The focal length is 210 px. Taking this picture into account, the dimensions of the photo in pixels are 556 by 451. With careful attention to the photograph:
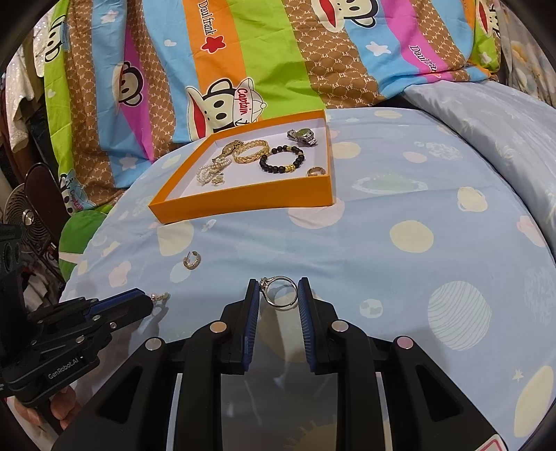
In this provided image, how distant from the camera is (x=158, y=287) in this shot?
178 mm

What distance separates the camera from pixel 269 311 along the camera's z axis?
0.134 m

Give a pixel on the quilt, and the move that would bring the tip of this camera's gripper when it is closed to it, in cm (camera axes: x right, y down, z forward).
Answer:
(243, 52), offset (-9.5, -51.4, 28.3)

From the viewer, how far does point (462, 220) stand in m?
0.132

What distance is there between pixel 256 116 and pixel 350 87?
0.761ft

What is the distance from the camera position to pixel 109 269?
0.222 meters

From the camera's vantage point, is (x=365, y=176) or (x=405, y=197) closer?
(x=405, y=197)

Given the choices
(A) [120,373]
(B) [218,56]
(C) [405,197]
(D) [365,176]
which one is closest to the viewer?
(A) [120,373]

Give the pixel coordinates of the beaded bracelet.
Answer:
(282, 160)

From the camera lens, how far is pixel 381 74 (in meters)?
0.342

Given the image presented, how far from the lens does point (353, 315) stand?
0.117 meters

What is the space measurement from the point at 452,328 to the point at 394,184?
0.141 m

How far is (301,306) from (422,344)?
0.076 metres

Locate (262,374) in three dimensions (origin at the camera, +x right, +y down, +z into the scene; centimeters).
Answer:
(-0.9, 8.2, 10.7)

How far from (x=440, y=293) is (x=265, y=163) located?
235 mm

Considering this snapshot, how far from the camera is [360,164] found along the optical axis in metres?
0.218

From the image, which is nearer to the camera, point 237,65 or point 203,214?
point 203,214

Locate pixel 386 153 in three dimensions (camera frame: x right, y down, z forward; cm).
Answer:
(12.8, -9.6, 22.2)

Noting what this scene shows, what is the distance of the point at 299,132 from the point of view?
0.279 m
